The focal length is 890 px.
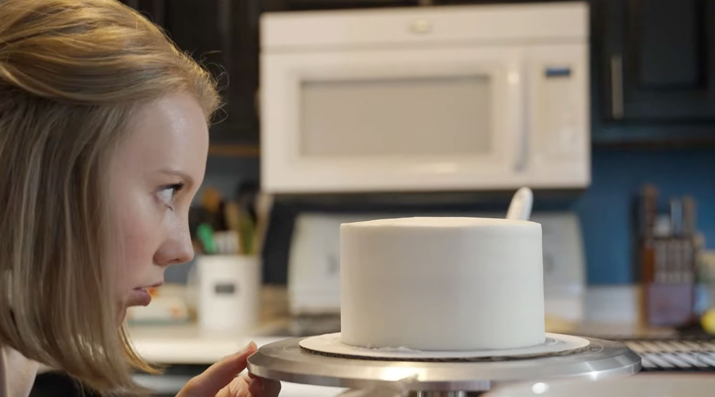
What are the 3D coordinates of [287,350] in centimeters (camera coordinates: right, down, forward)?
(-5, 11, 63)

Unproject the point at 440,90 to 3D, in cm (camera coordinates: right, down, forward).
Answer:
(22, -28, 230)

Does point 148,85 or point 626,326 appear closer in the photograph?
point 148,85

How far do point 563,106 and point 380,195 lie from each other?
0.52m

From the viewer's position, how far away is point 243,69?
7.96ft

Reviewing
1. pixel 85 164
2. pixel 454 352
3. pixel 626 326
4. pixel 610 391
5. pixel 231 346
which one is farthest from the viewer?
pixel 626 326

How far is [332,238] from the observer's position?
2639mm

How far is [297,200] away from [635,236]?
1.02m

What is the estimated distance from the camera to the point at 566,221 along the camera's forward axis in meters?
2.60

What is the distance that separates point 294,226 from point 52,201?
77.9 inches

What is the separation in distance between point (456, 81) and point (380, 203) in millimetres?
561

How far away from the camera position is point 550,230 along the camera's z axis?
8.45 feet

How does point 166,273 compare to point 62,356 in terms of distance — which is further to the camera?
point 166,273

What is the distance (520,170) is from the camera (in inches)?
89.1

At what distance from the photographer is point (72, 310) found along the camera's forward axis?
0.80 metres

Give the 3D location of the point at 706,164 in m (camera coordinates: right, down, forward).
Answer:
(1.04, -0.10, 2.67)

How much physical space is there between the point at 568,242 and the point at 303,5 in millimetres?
1008

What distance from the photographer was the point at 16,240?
0.78 metres

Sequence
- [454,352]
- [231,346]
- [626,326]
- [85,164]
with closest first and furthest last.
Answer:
[454,352] < [85,164] < [231,346] < [626,326]

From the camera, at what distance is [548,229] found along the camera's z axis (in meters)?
2.57

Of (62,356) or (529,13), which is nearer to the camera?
(62,356)

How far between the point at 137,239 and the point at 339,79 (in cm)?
156

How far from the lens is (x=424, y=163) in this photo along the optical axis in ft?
7.47
